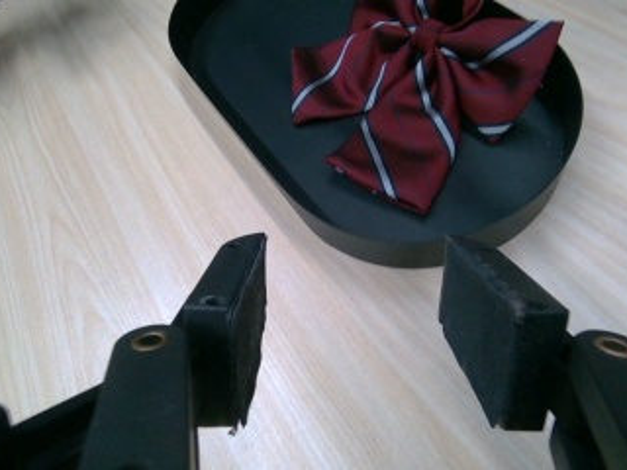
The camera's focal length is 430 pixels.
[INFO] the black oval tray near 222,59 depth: 0.312 meters
